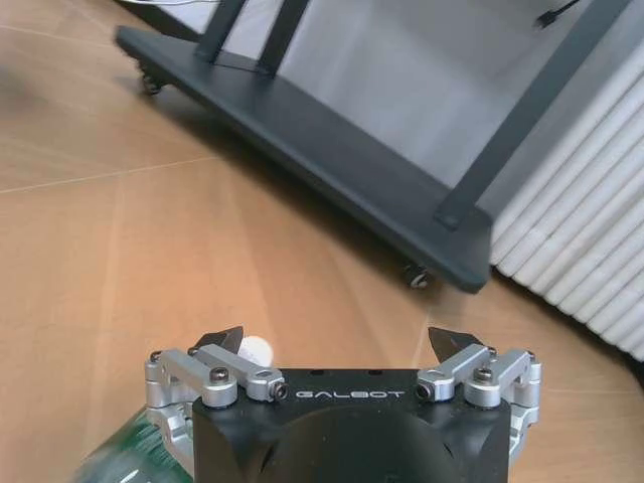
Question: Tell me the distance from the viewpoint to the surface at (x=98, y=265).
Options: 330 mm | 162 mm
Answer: 330 mm

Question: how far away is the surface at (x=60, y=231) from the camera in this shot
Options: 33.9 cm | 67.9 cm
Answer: 33.9 cm

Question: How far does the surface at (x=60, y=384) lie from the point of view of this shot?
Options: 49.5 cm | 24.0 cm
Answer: 24.0 cm

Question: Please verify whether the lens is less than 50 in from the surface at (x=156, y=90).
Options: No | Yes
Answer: Yes

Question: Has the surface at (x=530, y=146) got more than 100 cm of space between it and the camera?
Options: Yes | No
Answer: No

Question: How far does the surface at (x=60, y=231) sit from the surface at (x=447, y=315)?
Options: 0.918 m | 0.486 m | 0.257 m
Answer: 0.486 m

